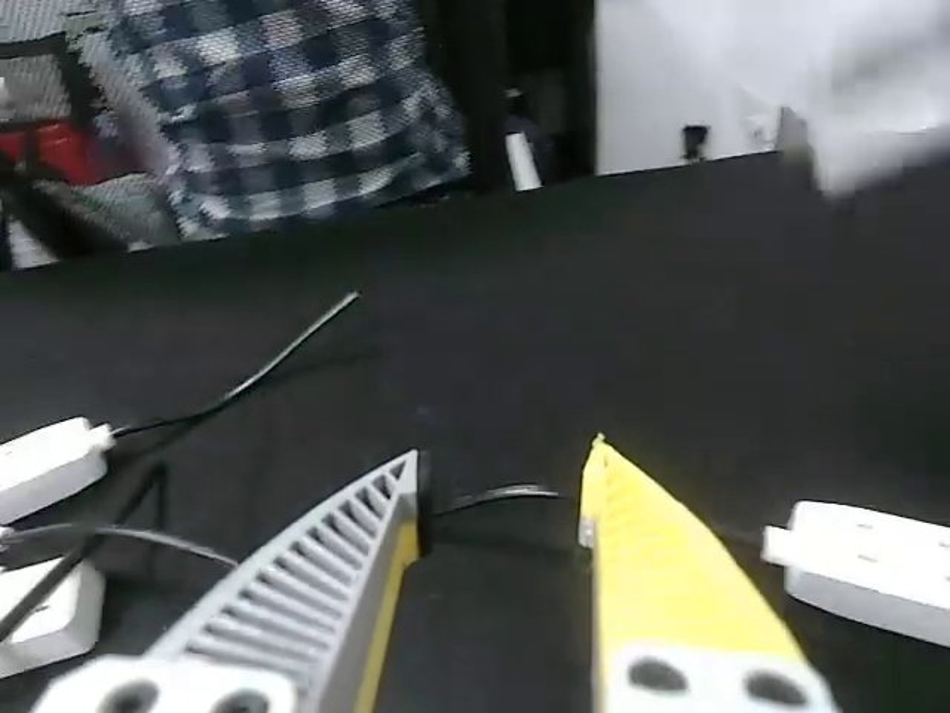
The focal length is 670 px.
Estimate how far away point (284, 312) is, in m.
0.366
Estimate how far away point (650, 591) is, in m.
0.089
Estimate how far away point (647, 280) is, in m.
0.350
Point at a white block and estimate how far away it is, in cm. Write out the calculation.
Location: (867, 556)
Endpoints: (850, 618), (873, 511)
Size in pixels = √((873 − 850)² + (618 − 511)²) = 109 px
Real size ≈ 3.3 cm
Depth = focal length × real size / size in pixels = 670 × 3.3 / 109 = 20.3 cm
